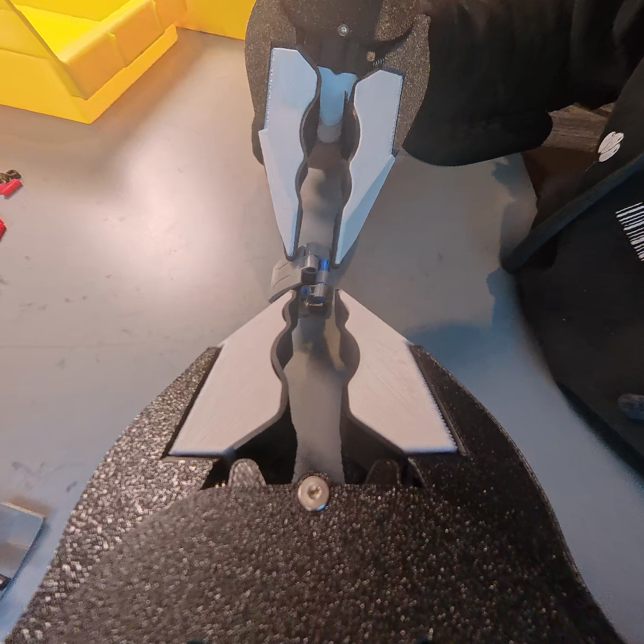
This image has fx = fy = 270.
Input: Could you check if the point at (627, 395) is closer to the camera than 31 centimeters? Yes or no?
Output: yes
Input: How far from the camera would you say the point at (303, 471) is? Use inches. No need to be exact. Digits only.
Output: 6
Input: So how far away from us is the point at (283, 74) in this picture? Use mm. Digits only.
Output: 136
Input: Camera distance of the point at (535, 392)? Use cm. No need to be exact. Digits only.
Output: 18
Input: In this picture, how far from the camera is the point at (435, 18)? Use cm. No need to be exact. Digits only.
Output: 21
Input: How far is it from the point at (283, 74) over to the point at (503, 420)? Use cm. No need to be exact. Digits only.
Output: 23
